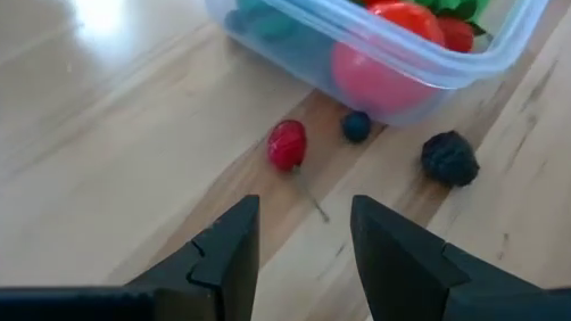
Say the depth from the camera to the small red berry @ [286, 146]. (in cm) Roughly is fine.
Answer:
about 17 cm
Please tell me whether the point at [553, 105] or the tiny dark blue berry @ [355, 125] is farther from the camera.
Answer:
the point at [553, 105]
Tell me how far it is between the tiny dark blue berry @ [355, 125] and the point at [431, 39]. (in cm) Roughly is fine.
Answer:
about 5 cm
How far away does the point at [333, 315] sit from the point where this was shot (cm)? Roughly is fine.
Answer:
about 15 cm
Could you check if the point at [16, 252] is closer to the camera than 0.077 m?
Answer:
no
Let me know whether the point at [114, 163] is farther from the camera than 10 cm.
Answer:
yes
